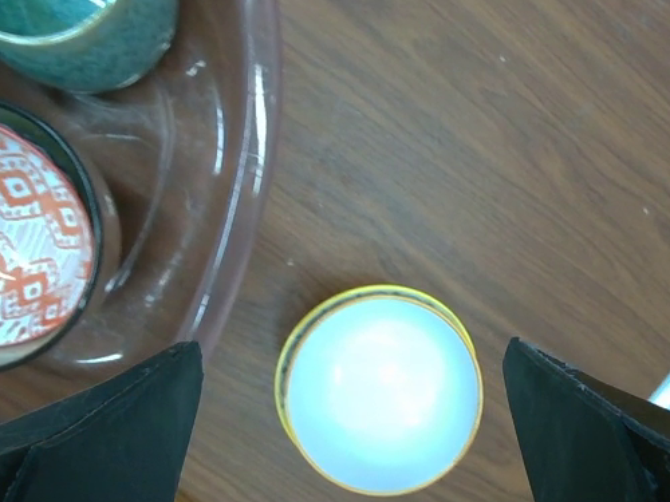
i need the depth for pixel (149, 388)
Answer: Depth: 11.2 cm.
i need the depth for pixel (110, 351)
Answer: Depth: 35.2 cm.
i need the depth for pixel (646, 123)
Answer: Depth: 36.5 cm.
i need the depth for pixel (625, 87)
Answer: Depth: 36.1 cm.
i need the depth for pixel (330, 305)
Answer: Depth: 30.4 cm.
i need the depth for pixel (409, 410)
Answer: Depth: 31.6 cm.
